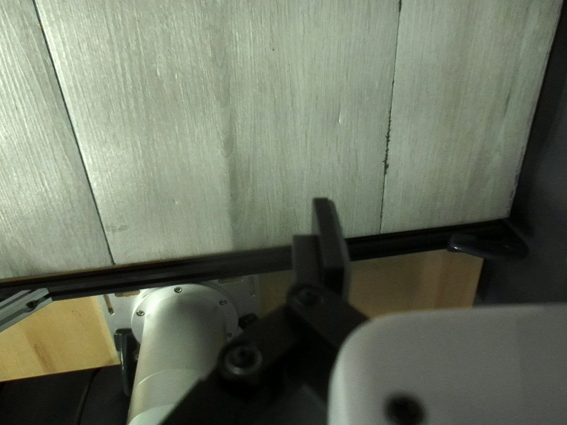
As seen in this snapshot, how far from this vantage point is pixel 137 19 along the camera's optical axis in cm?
35.1

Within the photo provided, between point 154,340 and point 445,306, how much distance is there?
389 millimetres

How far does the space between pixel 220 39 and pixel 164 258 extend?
244 millimetres

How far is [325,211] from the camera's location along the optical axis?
0.14 metres

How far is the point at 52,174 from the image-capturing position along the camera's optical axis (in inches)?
16.11

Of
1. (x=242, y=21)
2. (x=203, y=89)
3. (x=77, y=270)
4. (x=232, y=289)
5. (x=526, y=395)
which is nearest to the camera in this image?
(x=526, y=395)

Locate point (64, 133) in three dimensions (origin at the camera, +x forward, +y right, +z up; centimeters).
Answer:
(39.1, -20.2, 7.3)

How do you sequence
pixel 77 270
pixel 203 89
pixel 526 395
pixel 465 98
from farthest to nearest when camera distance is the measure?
1. pixel 77 270
2. pixel 465 98
3. pixel 203 89
4. pixel 526 395

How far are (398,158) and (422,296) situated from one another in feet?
0.71

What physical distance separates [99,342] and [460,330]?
1.796 ft

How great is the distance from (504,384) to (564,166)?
44.5 cm

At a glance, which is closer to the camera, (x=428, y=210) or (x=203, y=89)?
(x=203, y=89)

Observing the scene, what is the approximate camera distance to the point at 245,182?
1.454ft

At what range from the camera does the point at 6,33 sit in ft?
1.13

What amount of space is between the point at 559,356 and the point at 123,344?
1.720ft

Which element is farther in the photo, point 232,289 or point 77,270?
point 232,289

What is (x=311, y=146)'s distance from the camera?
1.422ft

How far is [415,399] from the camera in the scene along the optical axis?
2.72 inches

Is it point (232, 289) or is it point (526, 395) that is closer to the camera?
point (526, 395)

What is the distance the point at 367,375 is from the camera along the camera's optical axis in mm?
73

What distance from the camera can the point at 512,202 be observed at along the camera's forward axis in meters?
0.51

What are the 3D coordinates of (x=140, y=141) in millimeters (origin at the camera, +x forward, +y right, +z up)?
(405, -137, 68)

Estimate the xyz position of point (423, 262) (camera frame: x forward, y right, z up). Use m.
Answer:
(0.541, 0.178, -0.064)
